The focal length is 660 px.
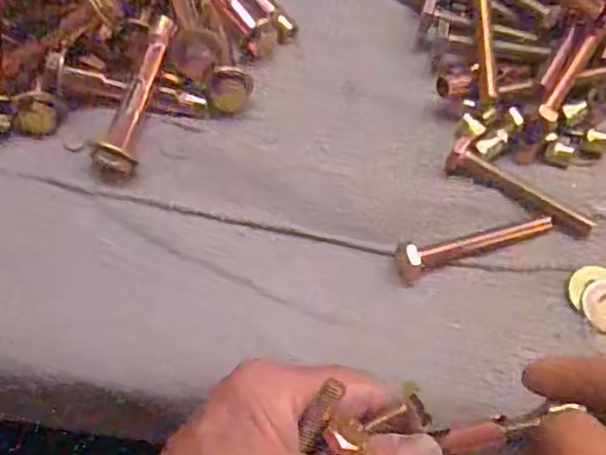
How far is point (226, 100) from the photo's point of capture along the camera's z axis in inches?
11.00

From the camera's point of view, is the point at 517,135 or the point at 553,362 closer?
the point at 553,362

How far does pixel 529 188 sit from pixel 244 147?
4.60 inches

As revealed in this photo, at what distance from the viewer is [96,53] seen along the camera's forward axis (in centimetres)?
27.7

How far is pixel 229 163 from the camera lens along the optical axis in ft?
0.884

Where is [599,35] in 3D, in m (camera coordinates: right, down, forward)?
(0.123, -0.079, 0.278)

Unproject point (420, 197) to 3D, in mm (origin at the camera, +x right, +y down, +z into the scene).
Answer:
(48, -12, 269)

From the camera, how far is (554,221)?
0.262m

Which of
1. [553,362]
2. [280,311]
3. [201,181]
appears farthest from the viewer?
[201,181]

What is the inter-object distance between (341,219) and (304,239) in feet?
0.056

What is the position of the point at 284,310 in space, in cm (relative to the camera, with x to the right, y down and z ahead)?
(-0.7, 3.1, 24.1)

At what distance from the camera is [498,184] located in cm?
27.0

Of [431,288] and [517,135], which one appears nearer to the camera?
[431,288]

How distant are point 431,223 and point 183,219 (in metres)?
0.097

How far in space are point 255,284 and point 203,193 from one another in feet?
0.145

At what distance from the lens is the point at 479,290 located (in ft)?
0.825

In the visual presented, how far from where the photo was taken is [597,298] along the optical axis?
24.9 cm

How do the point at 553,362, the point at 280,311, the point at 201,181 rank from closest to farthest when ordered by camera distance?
1. the point at 553,362
2. the point at 280,311
3. the point at 201,181

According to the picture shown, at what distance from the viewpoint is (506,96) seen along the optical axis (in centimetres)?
28.4

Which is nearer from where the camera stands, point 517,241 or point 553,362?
point 553,362

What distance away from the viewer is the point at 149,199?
0.261m

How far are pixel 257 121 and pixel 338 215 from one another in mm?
54

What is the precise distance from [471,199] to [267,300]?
3.69 inches
